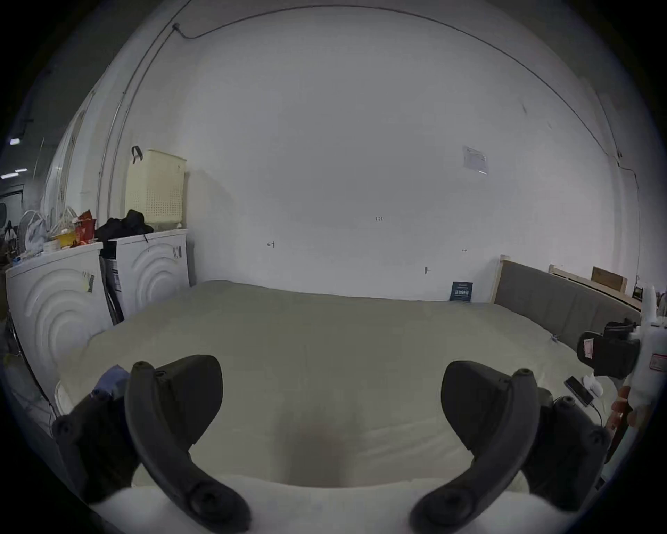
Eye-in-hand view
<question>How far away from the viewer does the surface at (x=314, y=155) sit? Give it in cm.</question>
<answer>About 105.0 cm from the camera.</answer>
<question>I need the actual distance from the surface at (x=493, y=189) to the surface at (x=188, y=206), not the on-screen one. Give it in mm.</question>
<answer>Best guess: 2182 mm.</answer>
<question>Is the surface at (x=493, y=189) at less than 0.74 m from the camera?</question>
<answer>no</answer>
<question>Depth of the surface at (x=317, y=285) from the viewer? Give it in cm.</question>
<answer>About 120.3 cm from the camera.</answer>
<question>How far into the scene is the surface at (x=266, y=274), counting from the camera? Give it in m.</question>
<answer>I'd estimate 1.204 m.</answer>
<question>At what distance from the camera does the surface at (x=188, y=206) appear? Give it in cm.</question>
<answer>113.4 cm from the camera.</answer>
